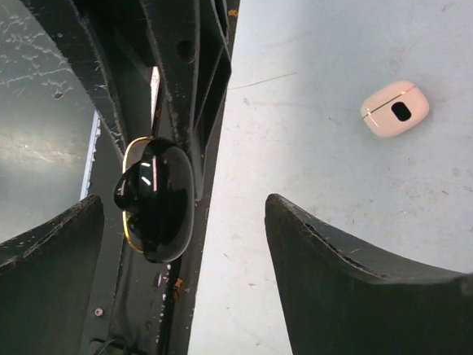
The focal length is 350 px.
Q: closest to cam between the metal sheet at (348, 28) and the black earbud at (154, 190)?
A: the black earbud
